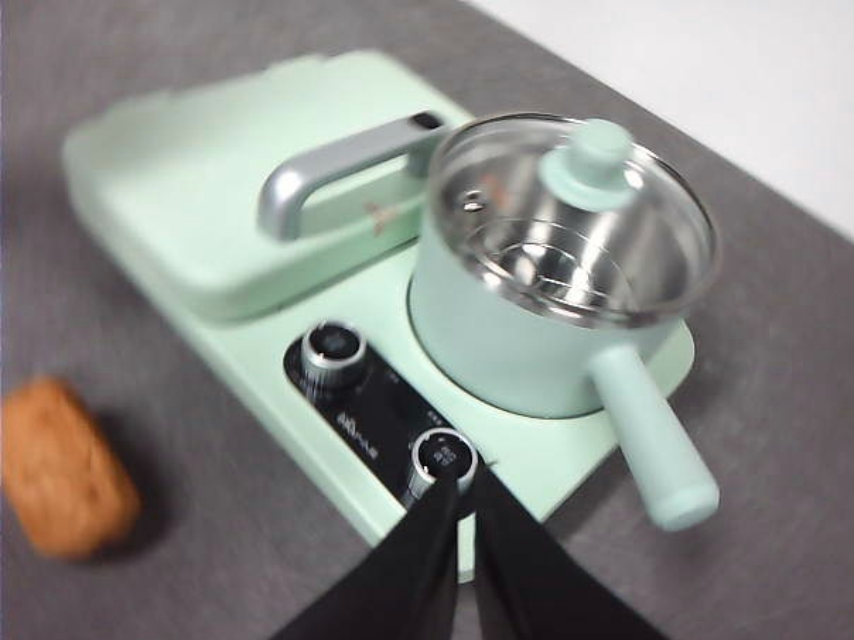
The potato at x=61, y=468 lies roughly 25.4 centimeters from the fingertips.
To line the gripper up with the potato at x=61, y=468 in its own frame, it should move 18.5 centimeters left and 9.1 centimeters down.
